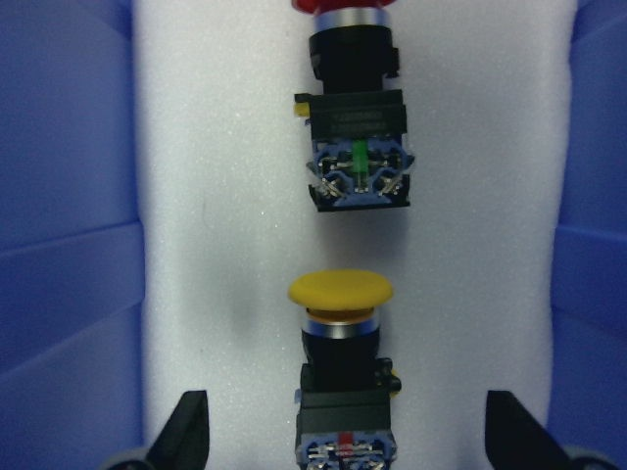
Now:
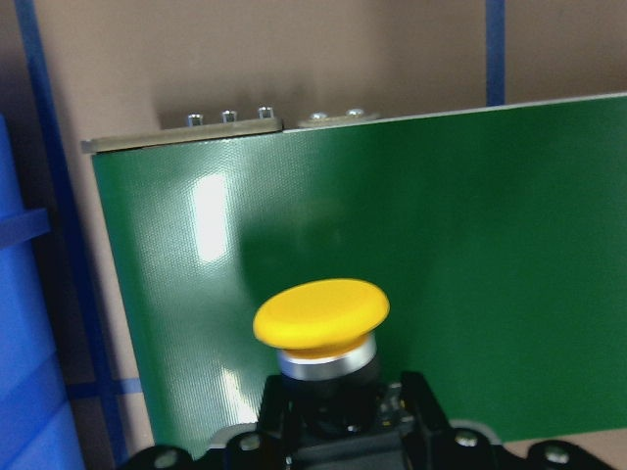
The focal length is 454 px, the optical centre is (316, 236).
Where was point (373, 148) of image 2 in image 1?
out of view
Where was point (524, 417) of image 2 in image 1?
out of view
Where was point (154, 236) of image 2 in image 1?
out of view
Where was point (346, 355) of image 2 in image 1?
moved
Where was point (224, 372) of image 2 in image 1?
out of view
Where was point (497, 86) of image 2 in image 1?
out of view
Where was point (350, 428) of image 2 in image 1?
moved
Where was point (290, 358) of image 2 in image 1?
moved
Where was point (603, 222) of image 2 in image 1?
out of view
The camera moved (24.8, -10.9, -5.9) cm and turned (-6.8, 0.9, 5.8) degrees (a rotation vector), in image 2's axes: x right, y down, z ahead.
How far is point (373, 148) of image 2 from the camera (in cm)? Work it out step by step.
Same point in image 1: out of view, so can't triangulate
Estimated depth ≈ 18.2 cm
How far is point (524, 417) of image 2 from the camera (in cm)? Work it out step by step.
Same point in image 1: out of view, so can't triangulate
Estimated depth ≈ 20.8 cm
